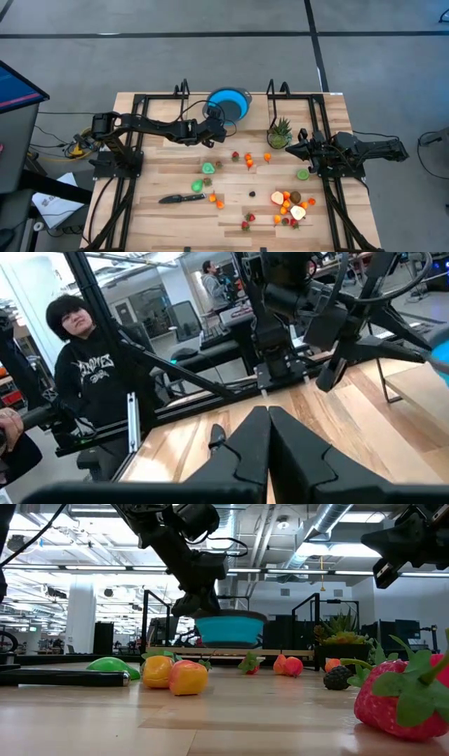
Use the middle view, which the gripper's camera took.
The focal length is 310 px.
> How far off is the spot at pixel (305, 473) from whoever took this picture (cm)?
6.4
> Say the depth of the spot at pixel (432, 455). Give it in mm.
380
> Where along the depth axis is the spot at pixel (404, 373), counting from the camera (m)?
0.510
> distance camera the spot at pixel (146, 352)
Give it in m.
0.801
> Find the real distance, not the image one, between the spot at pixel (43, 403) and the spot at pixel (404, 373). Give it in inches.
32.7
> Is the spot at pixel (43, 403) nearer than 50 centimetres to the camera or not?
no
